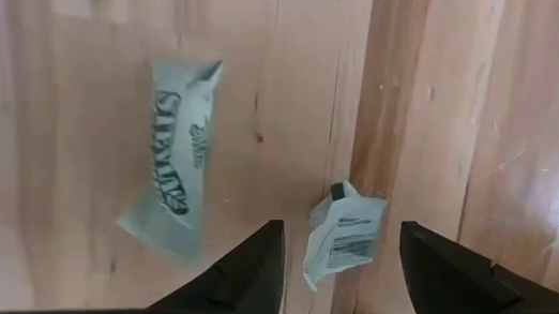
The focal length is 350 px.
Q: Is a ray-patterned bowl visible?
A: no
Q: At which pixel can you see a small packet, and how far away, in mm?
A: (342, 230), 103mm
